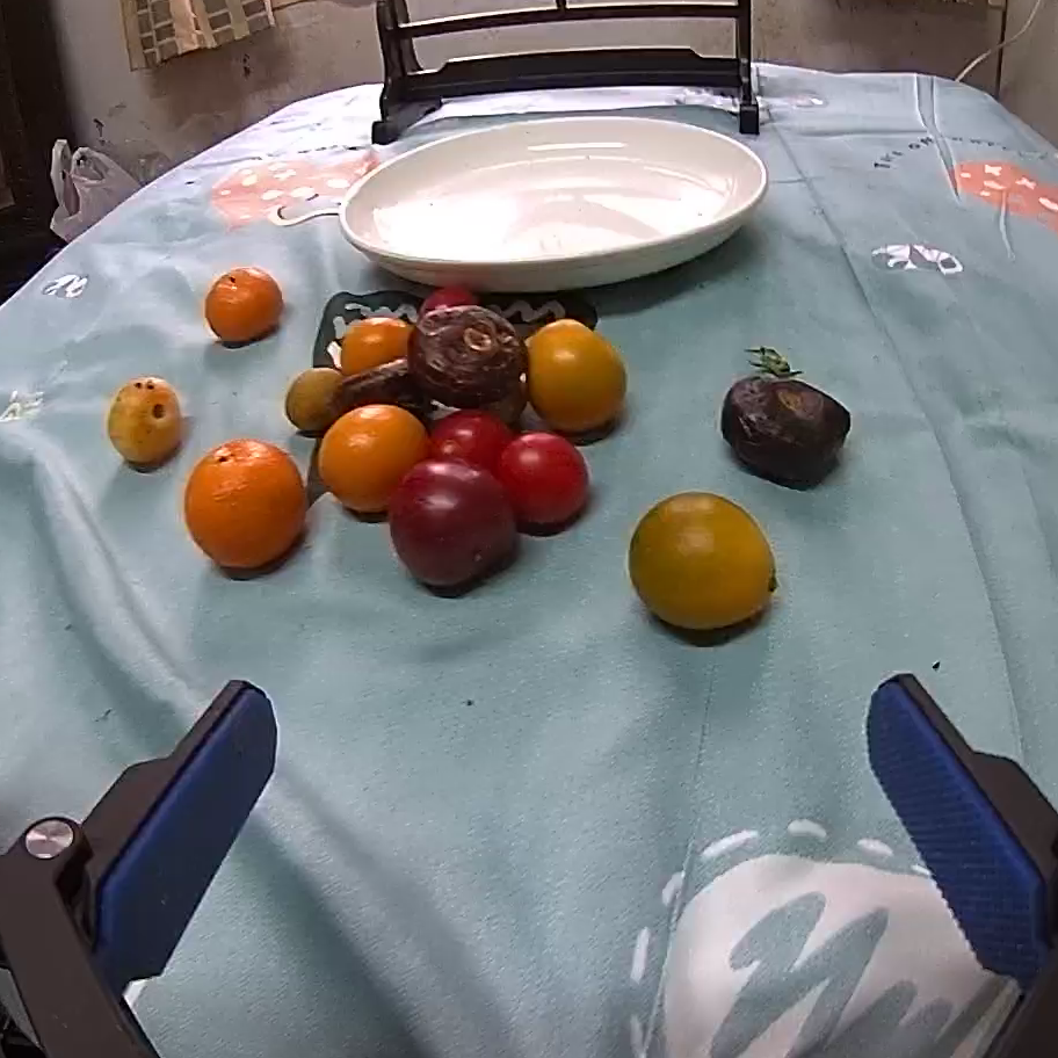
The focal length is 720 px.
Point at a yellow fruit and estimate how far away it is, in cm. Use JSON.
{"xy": [702, 564], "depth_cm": 18.7}
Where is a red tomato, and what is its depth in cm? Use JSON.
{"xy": [541, 470], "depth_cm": 22.8}
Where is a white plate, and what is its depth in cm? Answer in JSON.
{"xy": [567, 203], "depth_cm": 43.5}
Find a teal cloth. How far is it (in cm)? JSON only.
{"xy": [567, 883], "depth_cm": 14.4}
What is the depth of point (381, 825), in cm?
15.9
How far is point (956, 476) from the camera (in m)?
0.233
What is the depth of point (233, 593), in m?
0.228
